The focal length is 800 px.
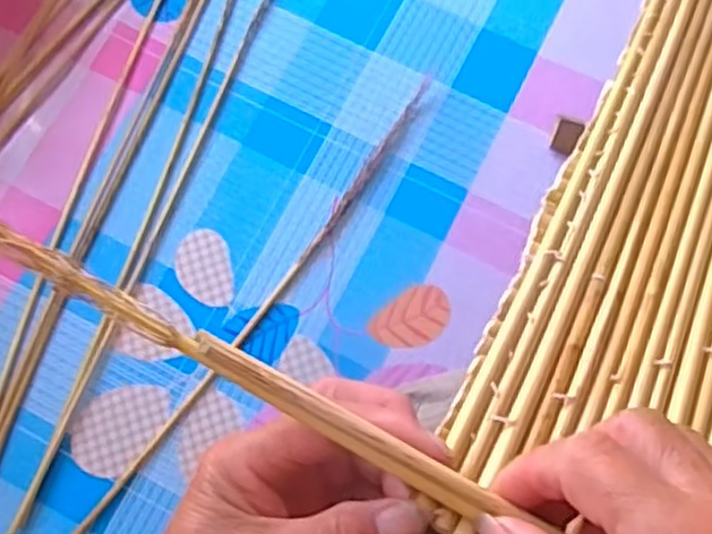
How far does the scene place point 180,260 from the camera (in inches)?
27.84

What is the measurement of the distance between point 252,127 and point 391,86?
0.14 meters

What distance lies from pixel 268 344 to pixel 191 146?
0.20 metres

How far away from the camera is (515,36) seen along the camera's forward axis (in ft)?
2.64

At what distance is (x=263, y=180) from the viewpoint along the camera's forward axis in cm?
73.8

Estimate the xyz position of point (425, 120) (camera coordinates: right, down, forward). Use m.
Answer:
(0.063, -0.139, 0.770)

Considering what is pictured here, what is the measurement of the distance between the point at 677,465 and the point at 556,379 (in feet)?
0.25

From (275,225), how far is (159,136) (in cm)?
14.1

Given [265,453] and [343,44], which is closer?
[265,453]

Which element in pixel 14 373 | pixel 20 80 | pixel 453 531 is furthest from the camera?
pixel 20 80

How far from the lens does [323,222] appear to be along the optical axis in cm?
73.3

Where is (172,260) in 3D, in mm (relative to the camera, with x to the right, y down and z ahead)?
(-166, -6, 707)

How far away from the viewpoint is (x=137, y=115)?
0.74 metres

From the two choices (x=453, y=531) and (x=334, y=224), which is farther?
(x=334, y=224)

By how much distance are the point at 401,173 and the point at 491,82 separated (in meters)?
0.13

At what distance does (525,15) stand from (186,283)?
425mm

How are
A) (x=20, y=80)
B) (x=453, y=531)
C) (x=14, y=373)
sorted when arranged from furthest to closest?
(x=20, y=80) → (x=14, y=373) → (x=453, y=531)

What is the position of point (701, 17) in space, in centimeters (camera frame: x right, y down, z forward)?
(19.1, -14.0, 47.2)

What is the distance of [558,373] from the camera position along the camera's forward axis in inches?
12.42

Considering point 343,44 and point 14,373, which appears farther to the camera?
point 343,44

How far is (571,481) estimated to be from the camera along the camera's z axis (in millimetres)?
238

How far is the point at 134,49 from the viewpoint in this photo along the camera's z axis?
75.5 centimetres

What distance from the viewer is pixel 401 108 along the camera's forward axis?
771 mm
